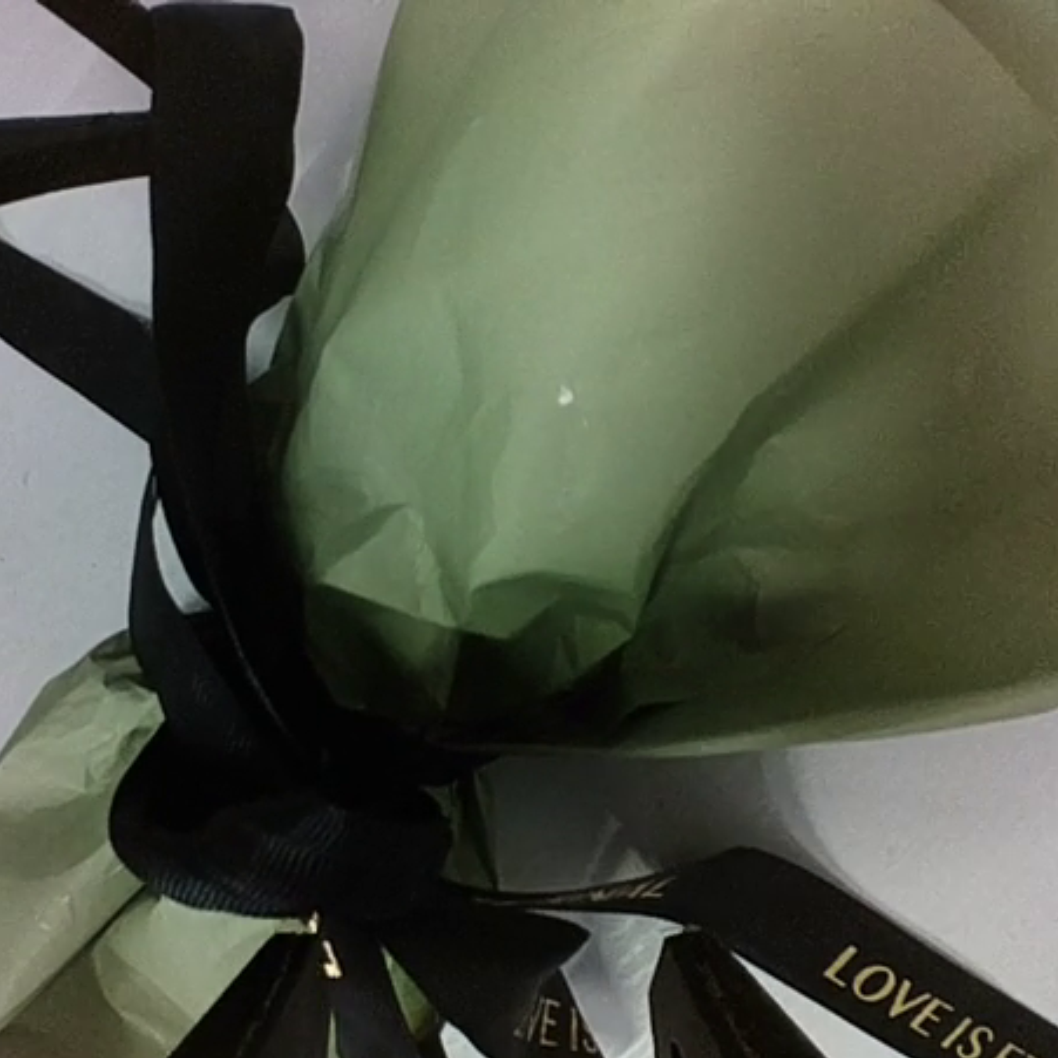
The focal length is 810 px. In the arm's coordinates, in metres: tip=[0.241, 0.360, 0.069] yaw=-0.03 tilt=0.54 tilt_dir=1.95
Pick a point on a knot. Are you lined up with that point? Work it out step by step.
Knot: pixel (285, 822)
Where the gripper would land: (576, 820)
Gap right in the picture ≈ -0.029 m
Gap up in the picture ≈ 0.018 m
Picture right, in the arm's axes = (cos(yaw), sin(yaw)) = (cos(-0.03), sin(-0.03)) = (1.000, -0.030)
Picture up, in the arm's axes = (-sin(yaw), cos(yaw)) = (0.030, 1.000)
Move = gap right * picture right + gap up * picture up = -0.029 * (1.000, -0.030) + 0.018 * (0.030, 1.000) = (-0.028, 0.019) m
Target = tip + move = (0.241, 0.360) + (-0.028, 0.019) = (0.213, 0.379) m
Distance to move = sqrt((-0.028)^2 + 0.019^2) = 0.034 m
Lined up (within 0.02 m)? 0.034 >= 0.02, so no
